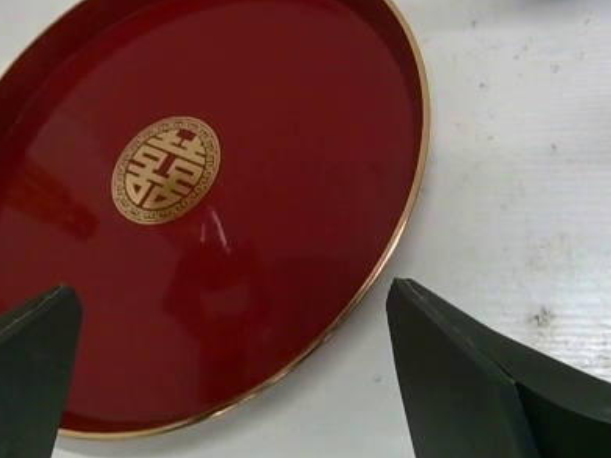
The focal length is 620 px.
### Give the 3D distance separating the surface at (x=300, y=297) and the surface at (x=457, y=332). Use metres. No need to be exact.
0.18 m

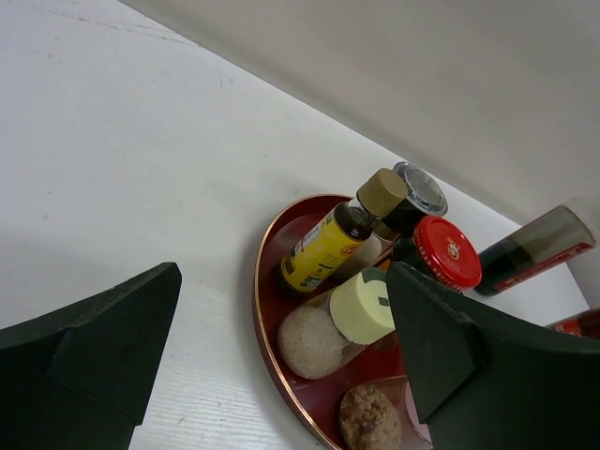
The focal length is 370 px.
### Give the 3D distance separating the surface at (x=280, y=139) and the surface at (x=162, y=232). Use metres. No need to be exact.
0.24 m

